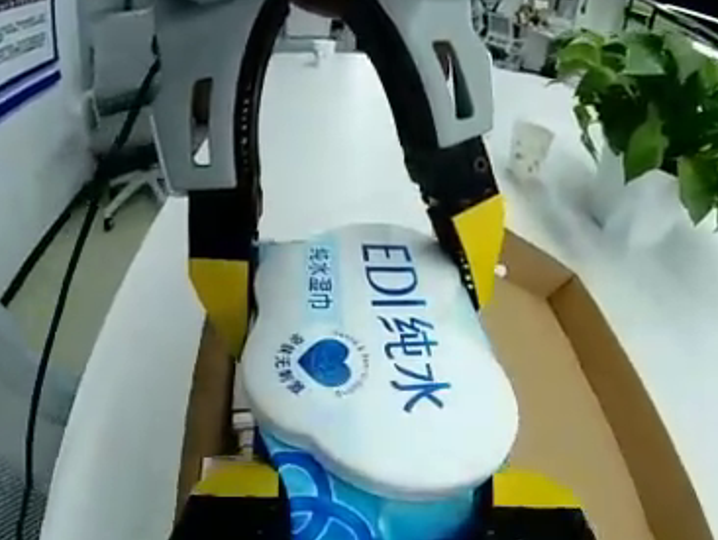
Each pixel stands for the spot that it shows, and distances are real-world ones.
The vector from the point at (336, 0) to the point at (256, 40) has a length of 3.0 centimeters.
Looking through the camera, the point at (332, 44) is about 118.2 centimeters away.
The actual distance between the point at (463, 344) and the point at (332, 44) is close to 130.5 centimeters.
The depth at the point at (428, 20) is 10.7 centimeters.
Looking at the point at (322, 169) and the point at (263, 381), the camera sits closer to the point at (263, 381).
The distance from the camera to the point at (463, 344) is 11.4 centimeters.
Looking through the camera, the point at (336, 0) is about 11.3 centimeters away.
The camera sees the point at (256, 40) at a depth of 10.6 centimeters.
